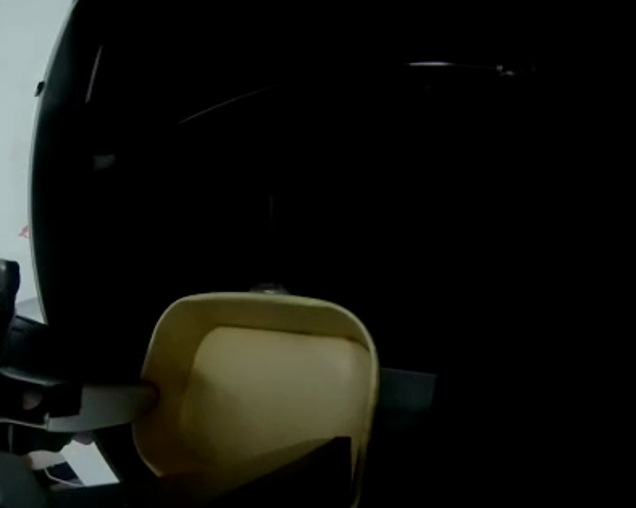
Q: At what distance from the camera does the point at [310, 381] appear?
A: 150 millimeters
Q: At what distance from the camera does the point at [278, 415] appear?
A: 144 millimeters
Q: Let me know the depth of the point at [234, 315].
A: 175 millimeters
